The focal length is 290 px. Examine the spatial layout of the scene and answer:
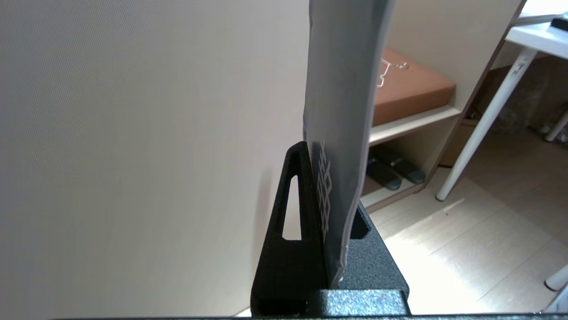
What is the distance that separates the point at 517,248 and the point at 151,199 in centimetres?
134.3

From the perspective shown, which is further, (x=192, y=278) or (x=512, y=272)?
(x=512, y=272)

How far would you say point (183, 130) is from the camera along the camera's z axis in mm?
402

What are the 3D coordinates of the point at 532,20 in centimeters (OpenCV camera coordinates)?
(76.3, -46.1, 88.1)

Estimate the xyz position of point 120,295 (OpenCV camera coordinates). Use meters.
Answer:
(-0.301, 0.231, 0.527)

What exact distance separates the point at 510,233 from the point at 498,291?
30.8 centimetres

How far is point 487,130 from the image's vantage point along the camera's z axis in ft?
3.428

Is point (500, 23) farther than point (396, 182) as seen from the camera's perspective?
No

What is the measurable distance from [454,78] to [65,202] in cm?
118.2

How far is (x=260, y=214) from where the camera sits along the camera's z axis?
0.621 m

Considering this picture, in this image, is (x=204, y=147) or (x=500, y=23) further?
(x=500, y=23)

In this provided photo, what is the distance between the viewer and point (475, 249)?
1.119m

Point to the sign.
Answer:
[341,110]

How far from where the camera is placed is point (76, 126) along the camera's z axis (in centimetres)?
32.4

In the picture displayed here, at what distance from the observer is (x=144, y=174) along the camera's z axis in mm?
409

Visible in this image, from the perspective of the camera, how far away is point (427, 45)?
3.575 feet

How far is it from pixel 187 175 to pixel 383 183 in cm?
96.9

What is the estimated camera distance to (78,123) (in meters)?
0.323
